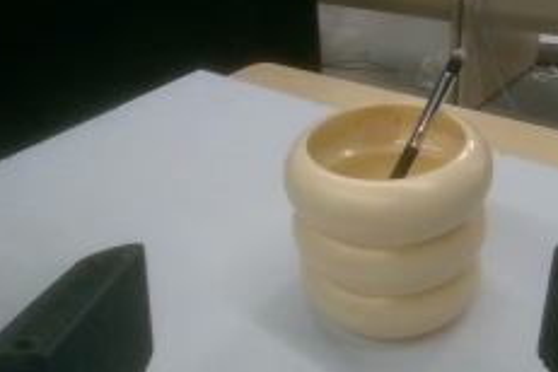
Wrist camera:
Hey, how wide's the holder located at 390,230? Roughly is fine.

approx. 9 cm

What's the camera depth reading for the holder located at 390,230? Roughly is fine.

approx. 23 cm

